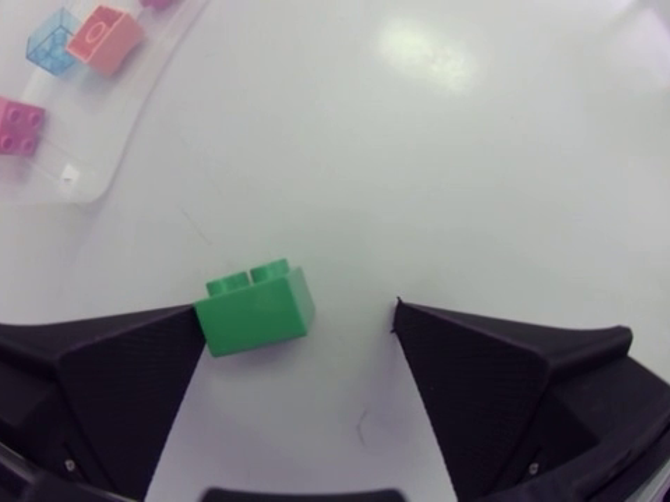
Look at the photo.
> Tell me how far into the scene point (66,286) sits, measured from the camera. A rough figure will do.
~12 cm
> What is the distance between the camera and point (110,187)? A rough figure will do.
~12 cm
> For point (176,409) and point (351,11), which is farther from the camera?
point (351,11)
> Estimate the distance that separates point (66,286) and point (351,11). A rough figure will do.
~20 cm
> How far does point (239,35) lie from the point of view of this shot? A rough figure will do.
~12 cm
> How far from the camera would you say point (70,201) is? A rough figure will do.
~12 cm
> Estimate the true distance between point (239,35) and point (129,257). A rough figure will do.
~12 cm
